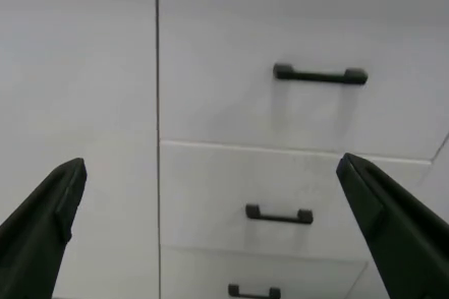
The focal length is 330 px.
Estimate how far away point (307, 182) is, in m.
0.470
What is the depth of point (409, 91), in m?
0.373
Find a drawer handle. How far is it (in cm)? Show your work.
Location: (355, 75)
Opposite edges: (273, 71), (366, 77)
Size in the image = √((366 - 273)² + (77 - 71)²) = 93 px
Actual size ≈ 10.2 cm
Distance = focal length × actual size / size in the image = 330 × 10.2 / 93 = 36.2 cm
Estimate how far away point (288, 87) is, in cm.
38.1
